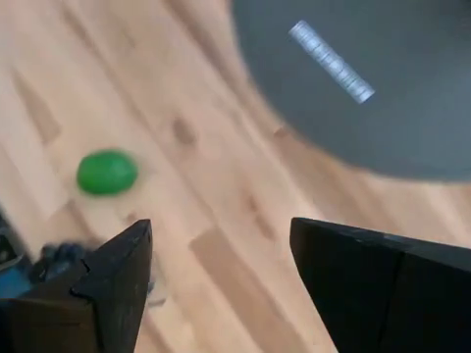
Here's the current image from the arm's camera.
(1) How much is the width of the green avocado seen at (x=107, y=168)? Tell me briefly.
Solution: Around 6.1cm across.
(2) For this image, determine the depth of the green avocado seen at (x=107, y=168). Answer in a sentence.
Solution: The green avocado seen at (x=107, y=168) sits about 31.9cm away.
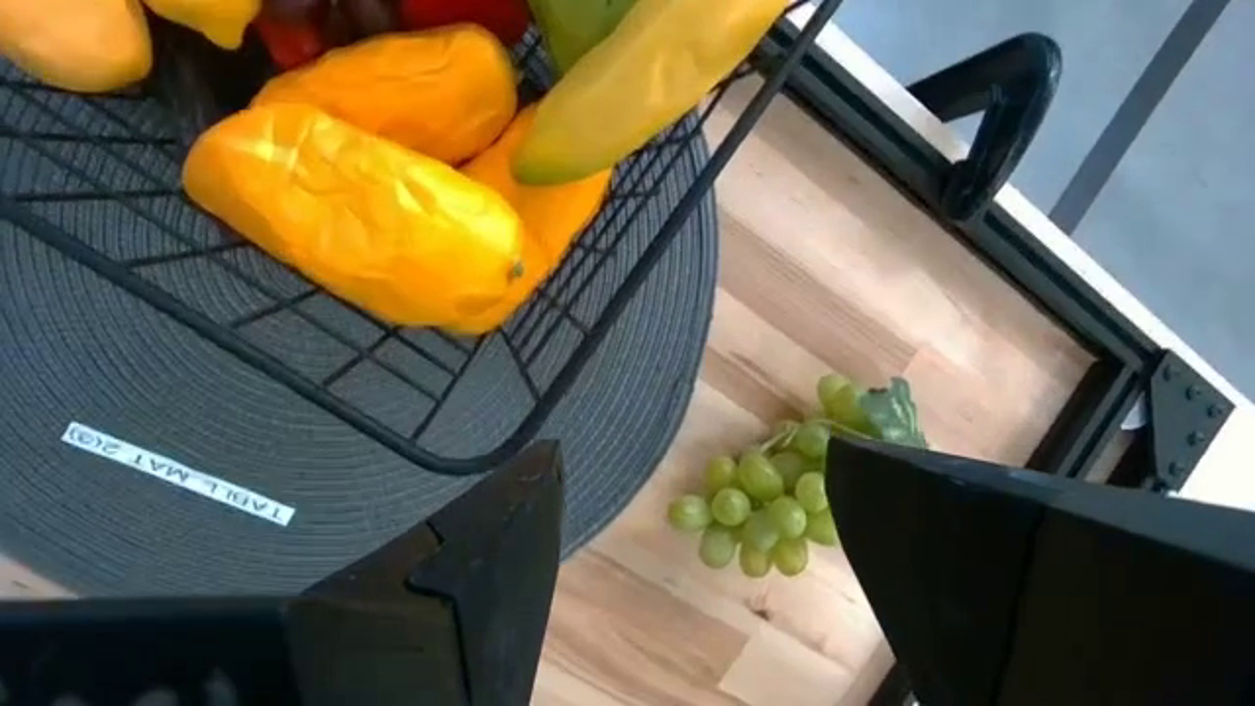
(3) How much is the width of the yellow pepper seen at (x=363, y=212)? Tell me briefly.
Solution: Around 5.0cm across.
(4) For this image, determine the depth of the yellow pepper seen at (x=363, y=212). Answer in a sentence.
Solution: The yellow pepper seen at (x=363, y=212) sits about 20.0cm away.
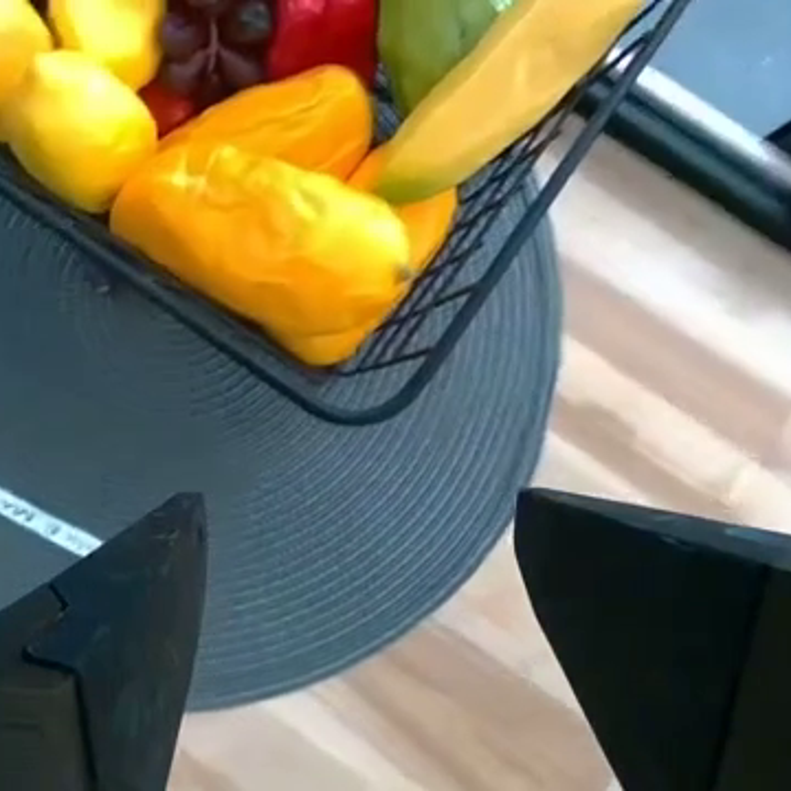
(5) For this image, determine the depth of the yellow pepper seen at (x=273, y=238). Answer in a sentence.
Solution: The yellow pepper seen at (x=273, y=238) sits about 24.1cm away.
